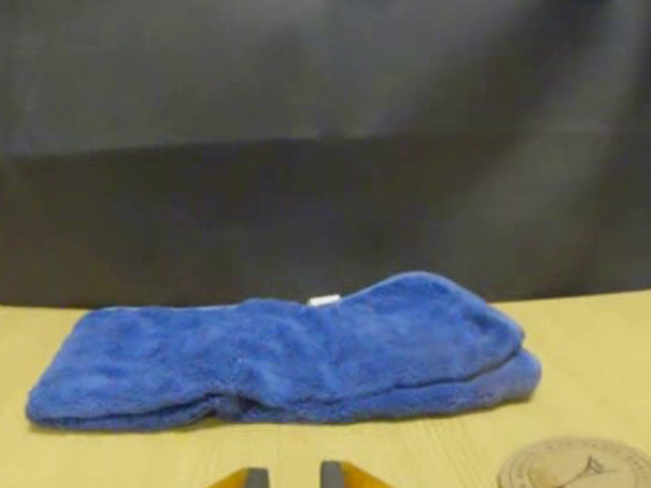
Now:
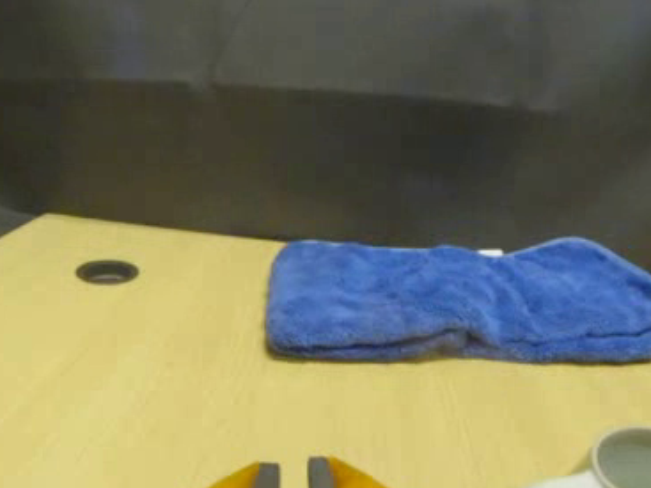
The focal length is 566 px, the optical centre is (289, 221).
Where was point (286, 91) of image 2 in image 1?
[82, 152]
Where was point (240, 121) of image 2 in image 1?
[44, 188]
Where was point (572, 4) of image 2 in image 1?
[383, 12]
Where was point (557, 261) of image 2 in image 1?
[392, 301]
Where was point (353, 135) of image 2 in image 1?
[156, 189]
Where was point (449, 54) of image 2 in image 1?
[245, 89]
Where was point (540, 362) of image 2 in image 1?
[337, 422]
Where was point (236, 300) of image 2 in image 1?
[27, 373]
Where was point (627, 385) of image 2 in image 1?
[447, 442]
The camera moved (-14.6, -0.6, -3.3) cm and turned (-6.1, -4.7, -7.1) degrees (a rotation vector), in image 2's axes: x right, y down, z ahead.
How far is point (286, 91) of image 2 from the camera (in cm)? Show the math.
Same point in image 1: (82, 152)
Lens distortion: too large to triangulate
Depth by eye ≈ 57.5 cm
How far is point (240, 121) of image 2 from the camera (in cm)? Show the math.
Same point in image 1: (44, 188)
Lens distortion: too large to triangulate
Depth by eye ≈ 58.9 cm
